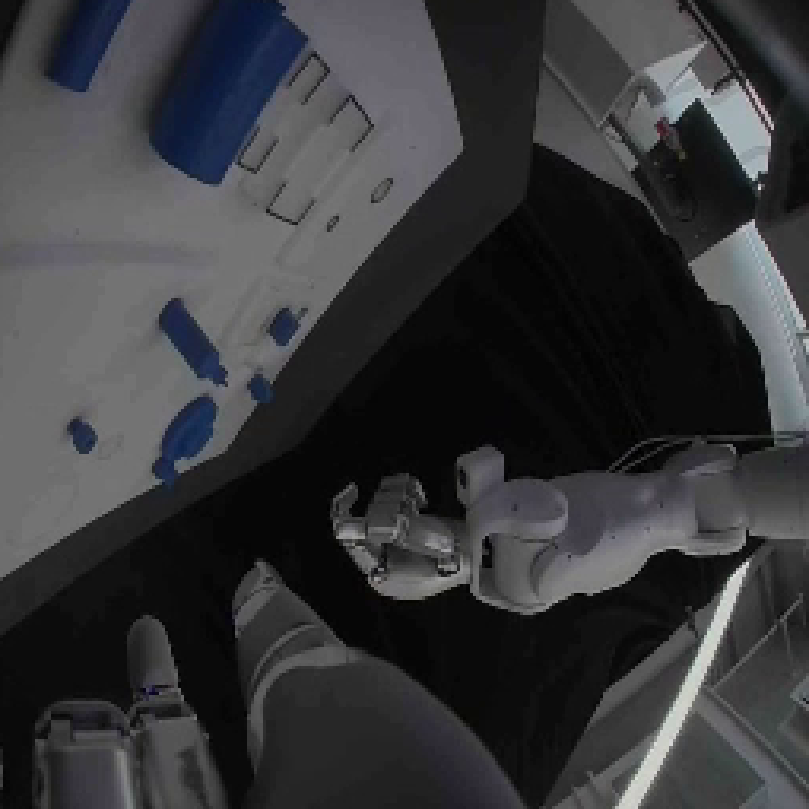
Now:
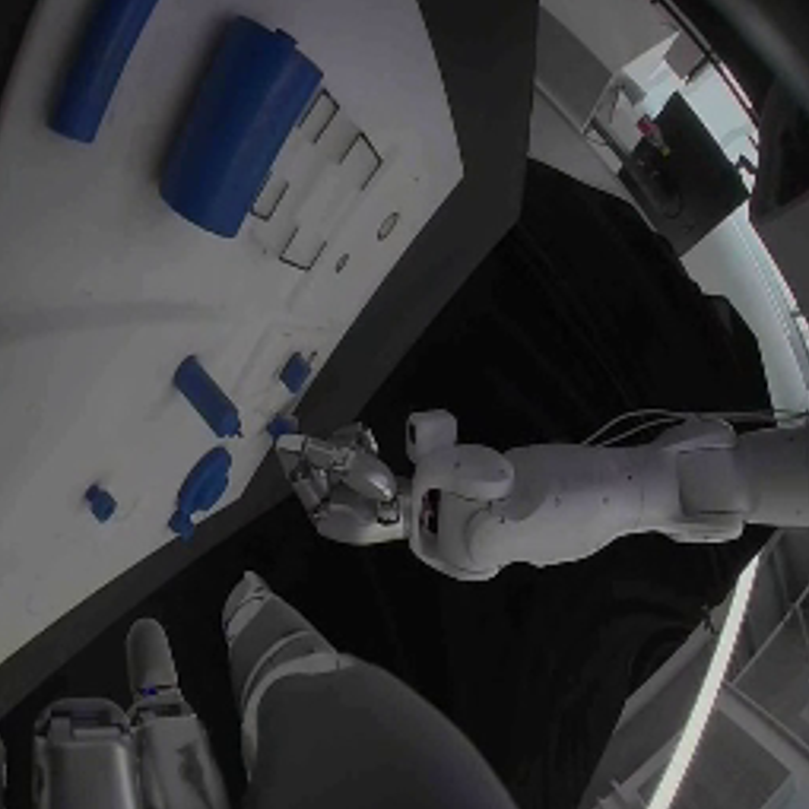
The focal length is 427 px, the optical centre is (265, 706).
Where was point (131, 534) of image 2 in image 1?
[114, 473]
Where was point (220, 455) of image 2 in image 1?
[206, 404]
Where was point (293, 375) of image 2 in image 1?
[281, 330]
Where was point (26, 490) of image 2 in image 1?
[11, 416]
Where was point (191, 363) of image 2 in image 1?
[177, 306]
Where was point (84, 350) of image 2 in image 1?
[71, 285]
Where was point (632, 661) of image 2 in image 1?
[613, 652]
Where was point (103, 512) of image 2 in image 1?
[84, 445]
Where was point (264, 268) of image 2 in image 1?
[253, 220]
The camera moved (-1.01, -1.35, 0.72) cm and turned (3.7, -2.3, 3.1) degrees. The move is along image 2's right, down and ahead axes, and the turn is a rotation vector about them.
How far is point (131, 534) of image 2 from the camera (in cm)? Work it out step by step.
Match in image 1: (114, 473)
Lens distortion: too large to triangulate
Depth ≈ 32.9 cm
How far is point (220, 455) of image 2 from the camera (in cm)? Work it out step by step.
Match in image 1: (206, 404)
Lens distortion: too large to triangulate
Depth ≈ 34.2 cm
